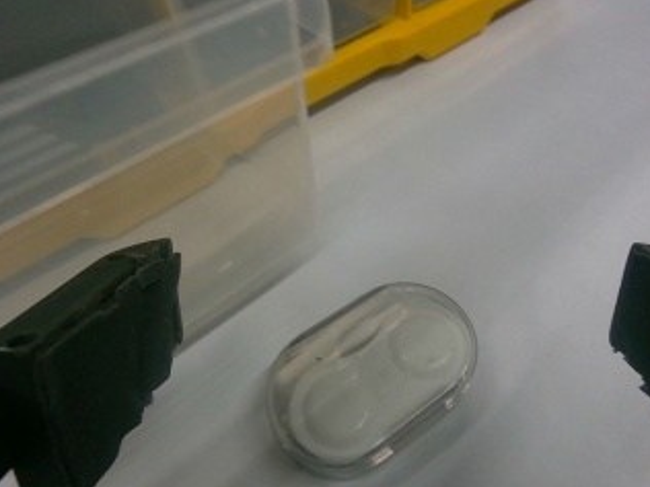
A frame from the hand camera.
Judging by eye, the spot at (85, 278) is 7.4 cm from the camera.
Judging by eye, the spot at (147, 81) is 7.2 cm from the camera.
Judging by eye, the spot at (251, 29) is 7.9 cm from the camera.
